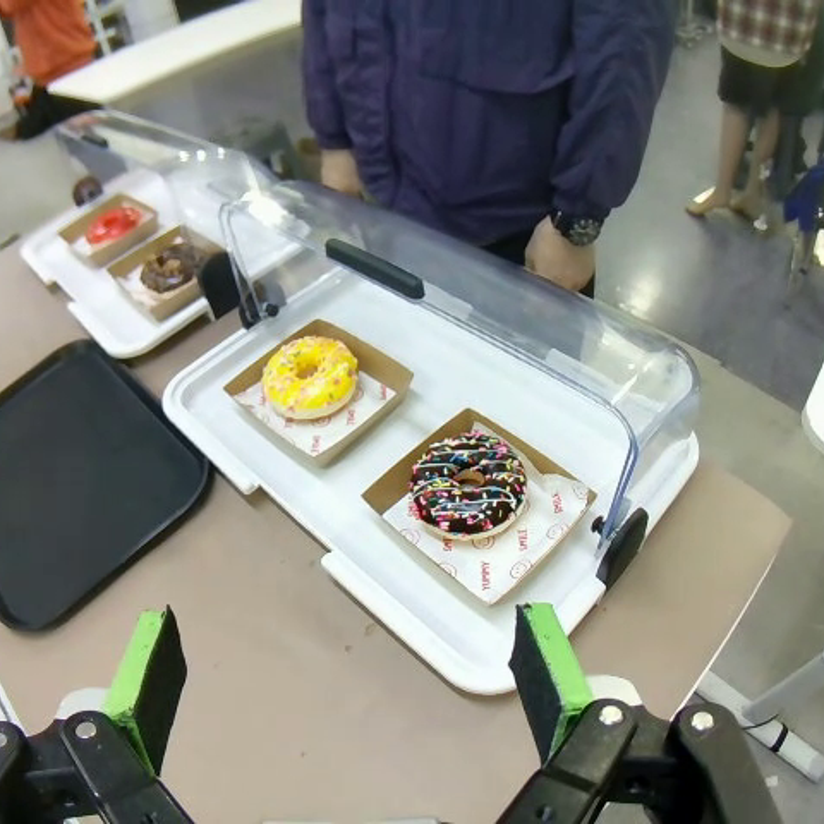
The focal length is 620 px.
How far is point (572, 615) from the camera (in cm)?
41.3
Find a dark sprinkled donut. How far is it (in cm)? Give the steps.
Position in the image: (467, 484)
Edges: (414, 504), (523, 467)
Size in the image = sqrt((523 - 414)^2 + (504 - 467)^2) = 115 px
Real size: about 9.1 cm
Depth = focal length * real size / size in the image = 620 * 9.1 / 115 = 49.1 cm
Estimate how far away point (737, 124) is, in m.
1.902
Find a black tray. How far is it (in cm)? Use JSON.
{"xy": [67, 476], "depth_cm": 59.0}
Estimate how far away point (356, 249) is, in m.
0.440
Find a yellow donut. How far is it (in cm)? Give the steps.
Position in the image: (311, 376)
Edges: (263, 378), (356, 378)
Size in the image = 356 - 263 = 93 px
Real size: about 9.1 cm
Depth = focal length * real size / size in the image = 620 * 9.1 / 93 = 60.7 cm
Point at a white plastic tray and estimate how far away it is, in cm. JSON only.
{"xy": [460, 634], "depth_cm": 43.2}
